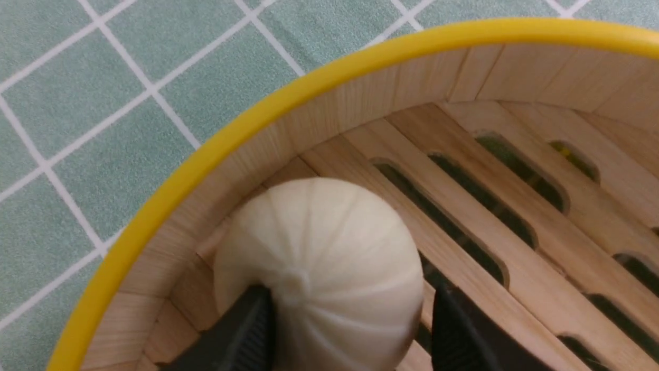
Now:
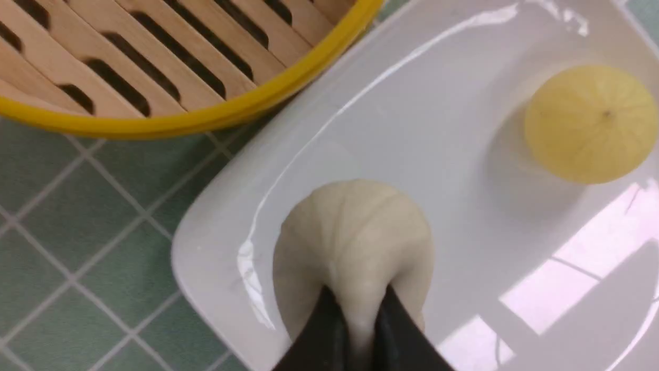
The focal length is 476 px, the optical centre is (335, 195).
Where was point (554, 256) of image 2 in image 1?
out of view
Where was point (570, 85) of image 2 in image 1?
out of view
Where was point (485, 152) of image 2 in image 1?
out of view
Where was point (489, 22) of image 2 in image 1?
out of view
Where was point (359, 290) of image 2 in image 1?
moved
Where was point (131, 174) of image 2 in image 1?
out of view
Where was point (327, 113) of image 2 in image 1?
out of view
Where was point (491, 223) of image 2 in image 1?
out of view
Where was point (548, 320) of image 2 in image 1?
out of view
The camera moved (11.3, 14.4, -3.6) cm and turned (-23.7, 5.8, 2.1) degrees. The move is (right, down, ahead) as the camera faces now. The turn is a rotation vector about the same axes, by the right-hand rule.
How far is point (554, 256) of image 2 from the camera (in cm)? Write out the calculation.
In image 1: out of view, so can't triangulate
Depth ≈ 24.1 cm
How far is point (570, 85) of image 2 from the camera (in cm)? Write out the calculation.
In image 1: out of view, so can't triangulate
Depth ≈ 19.9 cm
